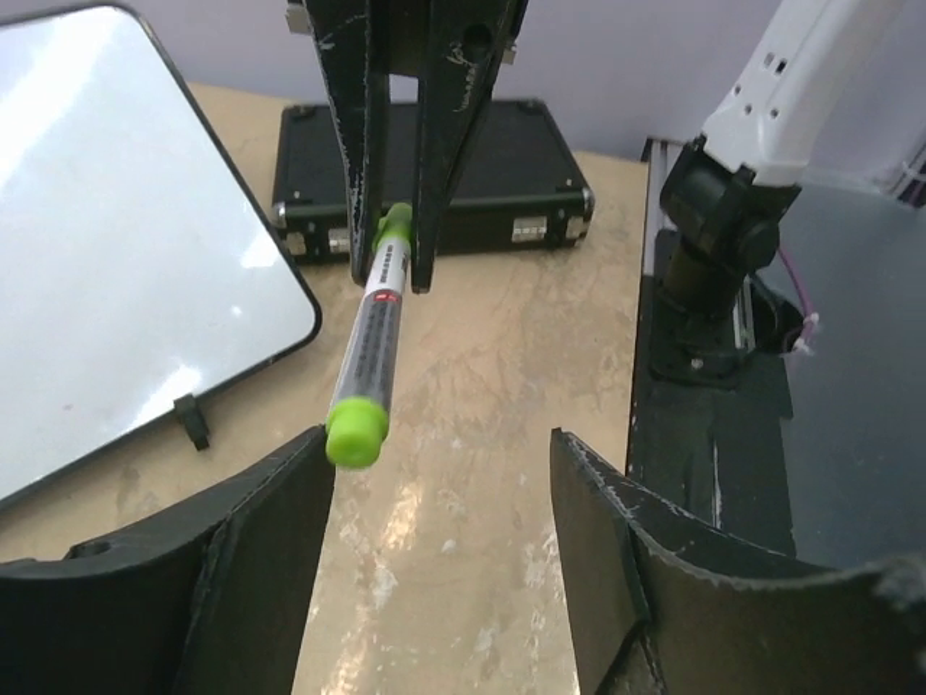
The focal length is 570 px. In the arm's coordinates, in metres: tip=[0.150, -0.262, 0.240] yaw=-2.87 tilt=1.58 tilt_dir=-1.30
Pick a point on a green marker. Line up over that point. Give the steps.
Green marker: pixel (358, 416)
Spot straight below the gripper: (449, 668)
Offset right in the image: about -0.012 m
Offset up in the image: about -0.028 m, ignoring height (the point only appears above the landing spot because of the viewpoint)
Image right, in the arm's axes = (cos(yaw), sin(yaw)) = (cos(-2.87), sin(-2.87)) = (-0.963, -0.268)
Image up, in the arm's axes = (-sin(yaw), cos(yaw)) = (0.268, -0.963)
Move = offset right * image right + offset up * image up = -0.012 * (-0.963, -0.268) + (-0.028) * (0.268, -0.963) = (0.004, 0.030) m
Target = tip + move = (0.150, -0.262) + (0.004, 0.030) = (0.154, -0.232) m
Distance to move = sqrt(0.004^2 + 0.030^2) = 0.030 m
Lined up to begin with (within 0.02 m)? 0.030 >= 0.02, so no
